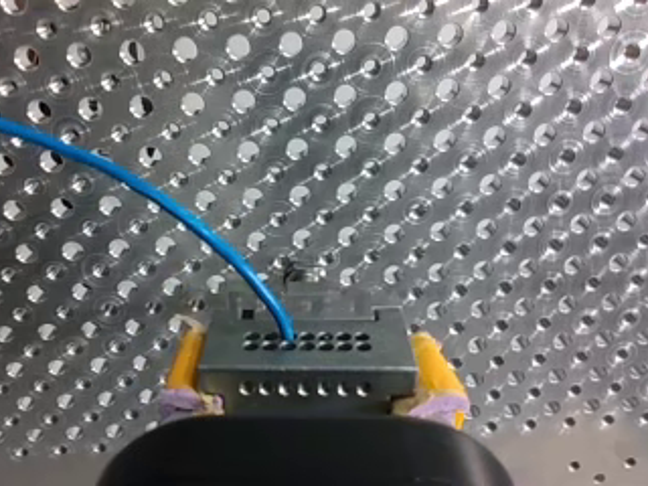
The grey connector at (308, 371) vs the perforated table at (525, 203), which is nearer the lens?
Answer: the grey connector
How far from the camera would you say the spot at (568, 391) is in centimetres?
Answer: about 30.8 cm
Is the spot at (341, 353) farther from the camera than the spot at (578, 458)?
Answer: no
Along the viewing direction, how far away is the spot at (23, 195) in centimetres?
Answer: about 25.1 cm
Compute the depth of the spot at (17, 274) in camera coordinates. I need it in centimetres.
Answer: about 26.5 cm
